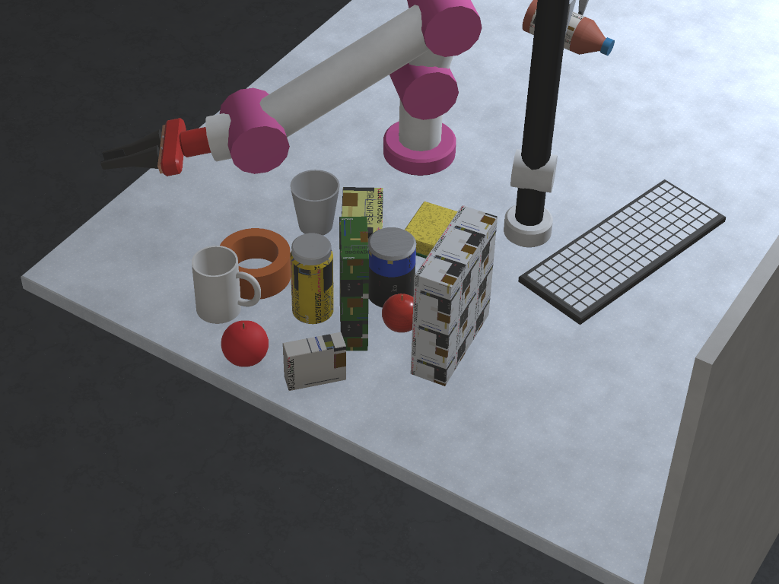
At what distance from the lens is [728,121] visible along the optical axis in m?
2.69

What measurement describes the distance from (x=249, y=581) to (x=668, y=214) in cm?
106.7

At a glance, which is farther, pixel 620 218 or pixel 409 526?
pixel 409 526

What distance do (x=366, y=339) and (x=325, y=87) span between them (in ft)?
1.39

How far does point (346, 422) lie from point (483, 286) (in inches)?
11.40

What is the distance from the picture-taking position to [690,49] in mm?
2851

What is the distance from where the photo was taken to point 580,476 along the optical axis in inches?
82.90

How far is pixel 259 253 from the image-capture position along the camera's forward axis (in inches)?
94.74

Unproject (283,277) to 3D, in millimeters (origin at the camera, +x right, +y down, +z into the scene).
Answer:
(-164, -22, 2348)

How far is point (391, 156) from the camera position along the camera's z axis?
256.6cm

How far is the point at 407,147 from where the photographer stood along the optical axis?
8.417ft

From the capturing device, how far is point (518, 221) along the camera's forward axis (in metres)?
2.44

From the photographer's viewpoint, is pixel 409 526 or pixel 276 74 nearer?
pixel 276 74

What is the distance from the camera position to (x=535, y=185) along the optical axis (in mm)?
2362

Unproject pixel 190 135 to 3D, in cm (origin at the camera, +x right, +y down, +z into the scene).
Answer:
(-31.7, -24.9, 241.9)

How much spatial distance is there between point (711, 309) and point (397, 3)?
3.176 ft
